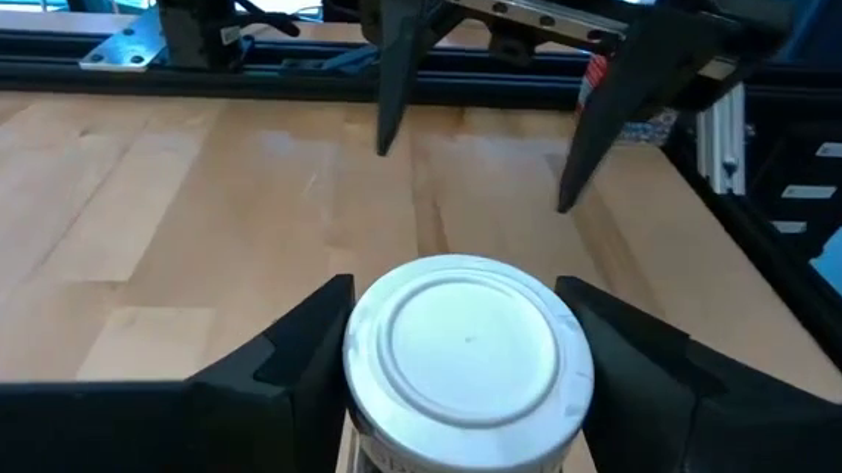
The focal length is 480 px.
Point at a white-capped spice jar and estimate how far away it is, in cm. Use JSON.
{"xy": [468, 352], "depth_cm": 7.9}
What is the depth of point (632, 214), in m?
0.289
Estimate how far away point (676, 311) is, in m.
0.233
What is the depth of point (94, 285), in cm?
22.5
